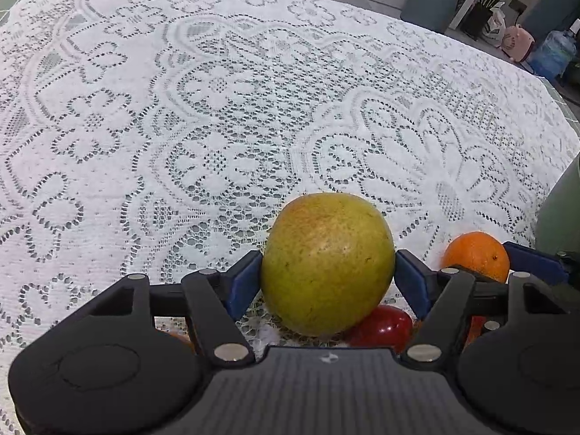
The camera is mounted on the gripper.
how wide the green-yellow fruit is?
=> Approximately 2.2 inches.
